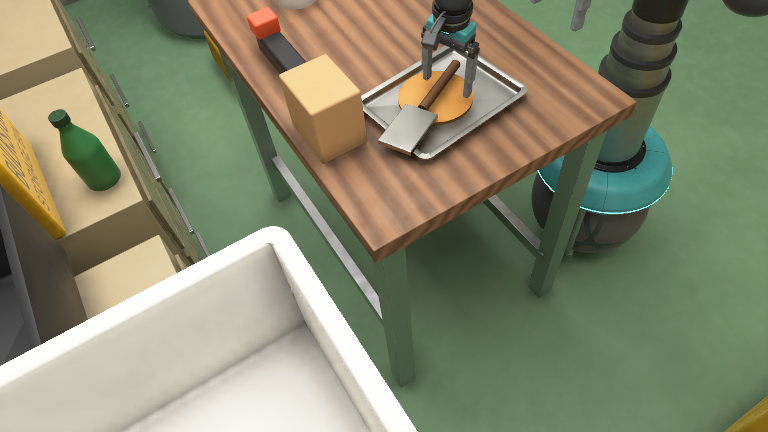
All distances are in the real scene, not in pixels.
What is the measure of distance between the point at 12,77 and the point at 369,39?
0.908 m

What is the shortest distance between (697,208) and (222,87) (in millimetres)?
1885

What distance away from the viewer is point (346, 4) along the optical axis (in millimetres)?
1341

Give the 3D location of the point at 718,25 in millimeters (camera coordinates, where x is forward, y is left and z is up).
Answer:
(2389, -1428, 813)

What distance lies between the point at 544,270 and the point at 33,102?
1369 mm

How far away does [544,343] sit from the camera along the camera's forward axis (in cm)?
162.2

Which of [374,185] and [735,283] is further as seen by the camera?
[735,283]

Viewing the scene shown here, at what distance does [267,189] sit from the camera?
6.693ft

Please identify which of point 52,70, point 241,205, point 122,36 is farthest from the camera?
point 122,36

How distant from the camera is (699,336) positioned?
63.01 inches

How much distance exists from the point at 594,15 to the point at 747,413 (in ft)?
5.768

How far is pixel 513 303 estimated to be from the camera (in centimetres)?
170.3

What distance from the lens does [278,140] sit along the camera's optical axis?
2.182m

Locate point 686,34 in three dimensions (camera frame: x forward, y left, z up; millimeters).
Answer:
(2370, -1282, 769)

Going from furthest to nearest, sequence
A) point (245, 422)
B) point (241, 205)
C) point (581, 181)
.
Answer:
point (241, 205)
point (581, 181)
point (245, 422)

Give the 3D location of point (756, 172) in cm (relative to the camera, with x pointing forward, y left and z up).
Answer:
(192.3, -128.0, 15.0)

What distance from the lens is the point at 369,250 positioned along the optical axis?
0.951 metres

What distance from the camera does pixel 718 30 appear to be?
7.776ft

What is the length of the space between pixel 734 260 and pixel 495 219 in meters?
0.737

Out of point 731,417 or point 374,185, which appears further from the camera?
point 731,417

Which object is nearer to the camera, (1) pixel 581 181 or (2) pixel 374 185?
(2) pixel 374 185

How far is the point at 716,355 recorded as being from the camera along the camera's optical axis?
156.5 cm

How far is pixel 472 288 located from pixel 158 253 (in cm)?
100.6
